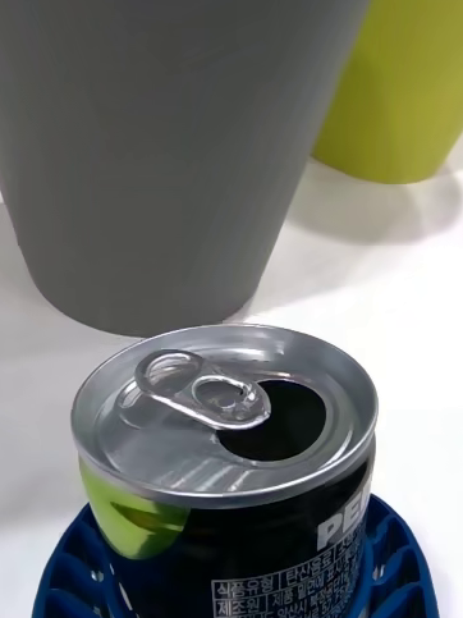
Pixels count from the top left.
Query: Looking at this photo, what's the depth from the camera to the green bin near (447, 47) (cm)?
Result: 35.4
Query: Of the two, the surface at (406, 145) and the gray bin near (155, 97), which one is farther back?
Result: surface at (406, 145)
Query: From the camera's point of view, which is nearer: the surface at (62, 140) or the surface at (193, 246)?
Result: surface at (62, 140)
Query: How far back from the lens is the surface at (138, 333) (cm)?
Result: 28.6
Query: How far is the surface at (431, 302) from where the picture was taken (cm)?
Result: 35.0
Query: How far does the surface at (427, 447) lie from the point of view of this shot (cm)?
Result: 27.0
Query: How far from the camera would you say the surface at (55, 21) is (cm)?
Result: 15.6
